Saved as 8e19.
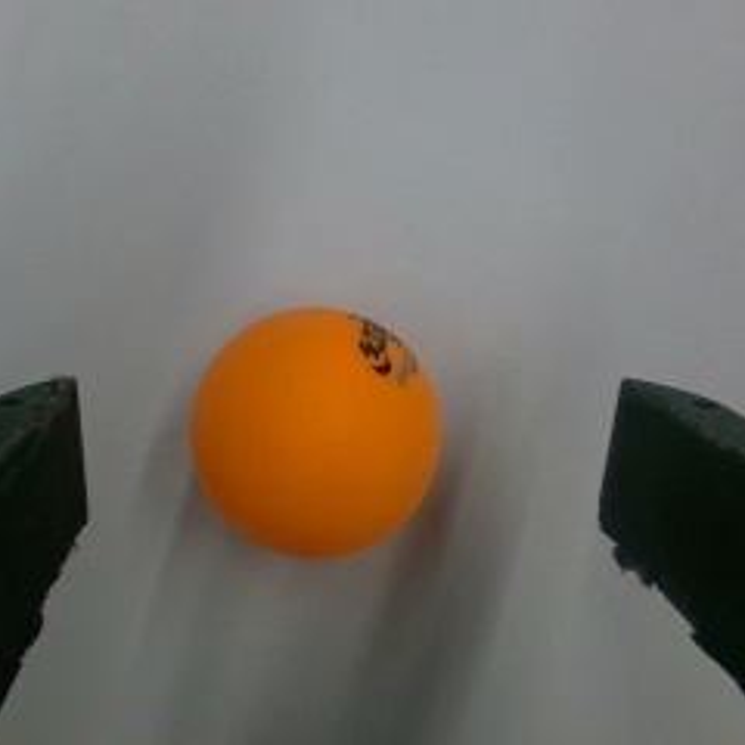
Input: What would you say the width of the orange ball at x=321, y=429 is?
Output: It's about 40 mm across.
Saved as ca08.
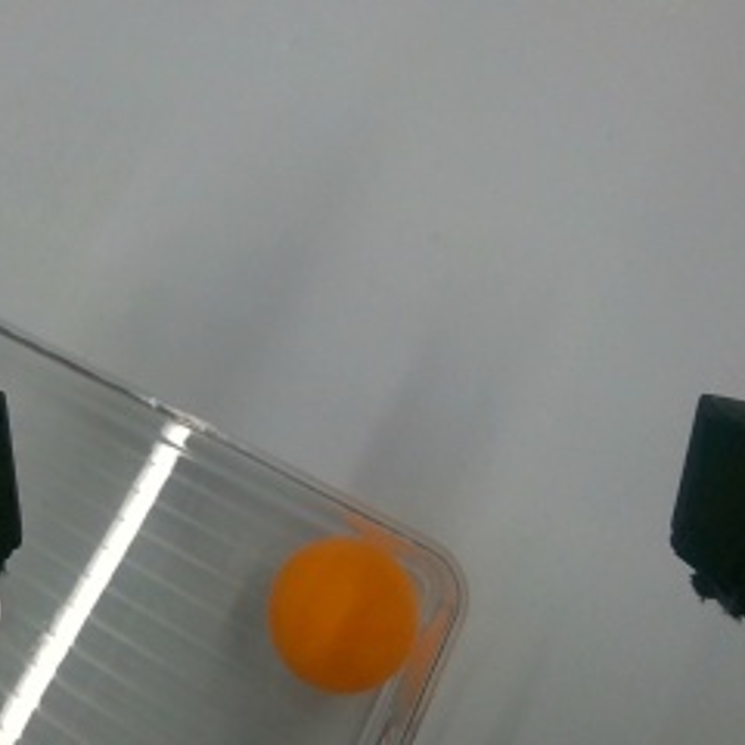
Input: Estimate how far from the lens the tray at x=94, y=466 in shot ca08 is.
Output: 235 mm or so.
